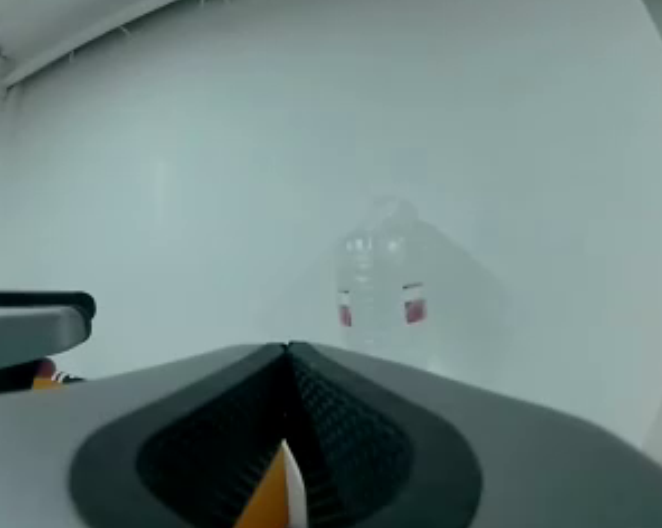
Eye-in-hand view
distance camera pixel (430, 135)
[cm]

Approx. 116.2 centimetres.

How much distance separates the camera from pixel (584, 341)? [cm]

Approx. 105.0 centimetres.

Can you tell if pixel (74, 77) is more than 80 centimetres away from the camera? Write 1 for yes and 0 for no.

1

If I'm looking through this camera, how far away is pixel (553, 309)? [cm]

Approx. 107.9 centimetres.

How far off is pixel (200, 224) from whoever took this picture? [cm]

Approx. 138.0 centimetres.

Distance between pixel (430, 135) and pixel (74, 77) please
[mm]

Approx. 2237 millimetres.

